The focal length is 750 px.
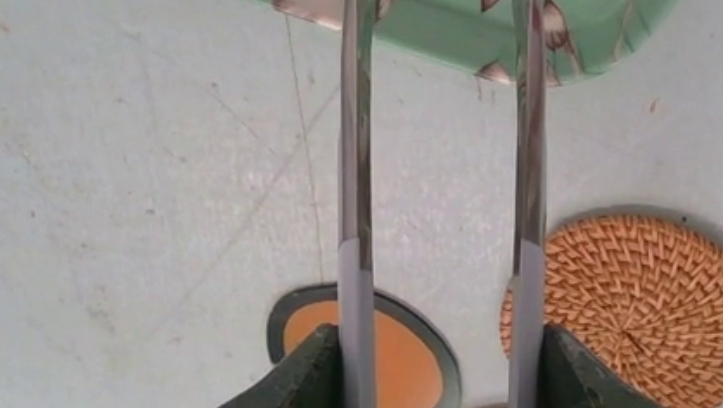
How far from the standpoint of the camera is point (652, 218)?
257 millimetres

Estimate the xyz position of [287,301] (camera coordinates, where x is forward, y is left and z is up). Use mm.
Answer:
(328, 31, -43)

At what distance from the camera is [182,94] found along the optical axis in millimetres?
296

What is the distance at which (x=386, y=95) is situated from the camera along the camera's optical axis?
27.0cm

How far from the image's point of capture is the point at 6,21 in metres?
0.306

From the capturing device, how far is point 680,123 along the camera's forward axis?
0.790ft

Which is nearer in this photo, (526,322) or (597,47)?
(526,322)

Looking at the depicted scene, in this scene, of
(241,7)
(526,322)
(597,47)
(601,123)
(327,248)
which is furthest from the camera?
(327,248)

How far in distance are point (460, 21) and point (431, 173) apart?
0.195 ft

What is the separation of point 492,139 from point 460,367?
0.352 ft

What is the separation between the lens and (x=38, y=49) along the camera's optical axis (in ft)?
1.008

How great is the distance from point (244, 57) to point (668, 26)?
0.486 feet

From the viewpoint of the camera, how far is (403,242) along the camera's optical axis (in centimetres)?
29.7

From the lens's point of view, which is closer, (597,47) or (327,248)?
(597,47)

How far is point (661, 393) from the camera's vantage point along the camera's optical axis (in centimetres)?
28.5

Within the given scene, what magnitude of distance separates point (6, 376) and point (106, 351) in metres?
0.072

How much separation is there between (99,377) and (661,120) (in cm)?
29.9

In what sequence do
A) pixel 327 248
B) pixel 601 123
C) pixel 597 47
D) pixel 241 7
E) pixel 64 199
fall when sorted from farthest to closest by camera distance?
1. pixel 64 199
2. pixel 327 248
3. pixel 241 7
4. pixel 601 123
5. pixel 597 47

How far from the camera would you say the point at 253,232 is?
0.317 metres

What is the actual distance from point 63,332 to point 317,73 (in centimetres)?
20.2

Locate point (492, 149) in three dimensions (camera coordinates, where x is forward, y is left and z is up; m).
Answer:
(0.267, -0.048, 0.020)

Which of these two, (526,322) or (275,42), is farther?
(275,42)

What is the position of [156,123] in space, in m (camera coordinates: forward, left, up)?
(0.306, 0.079, 0.031)
